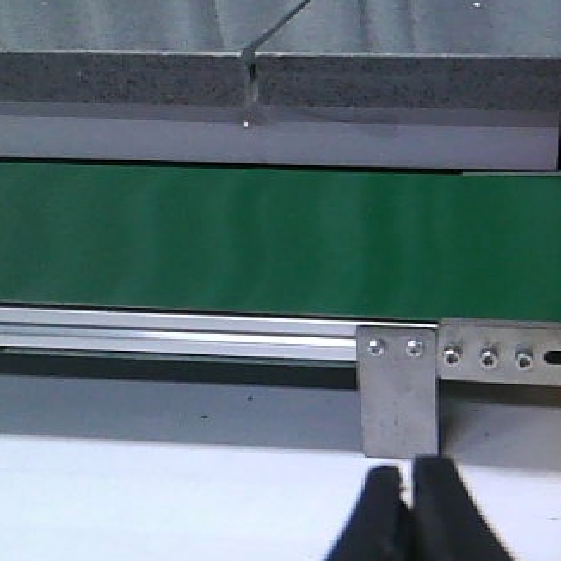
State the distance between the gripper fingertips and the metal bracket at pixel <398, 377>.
23.3 centimetres
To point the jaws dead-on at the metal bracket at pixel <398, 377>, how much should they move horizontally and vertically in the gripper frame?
0.6 centimetres left, 8.3 centimetres down
